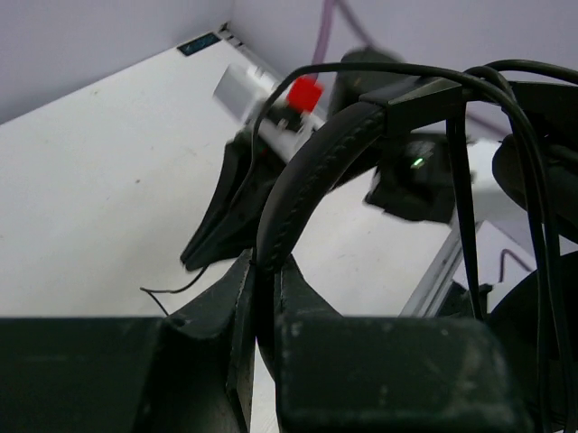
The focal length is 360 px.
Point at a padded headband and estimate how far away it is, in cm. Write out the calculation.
Location: (307, 176)
Edge pixels: (257, 250), (369, 103)
Size in the image = √((369 − 257)² + (250 − 103)²) = 185 px
Actual size ≈ 6.0 cm
Depth = focal length × actual size / size in the image = 360 × 6.0 / 185 = 11.7 cm
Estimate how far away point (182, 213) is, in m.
0.603
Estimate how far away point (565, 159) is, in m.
0.126
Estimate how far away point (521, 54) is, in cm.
54.3
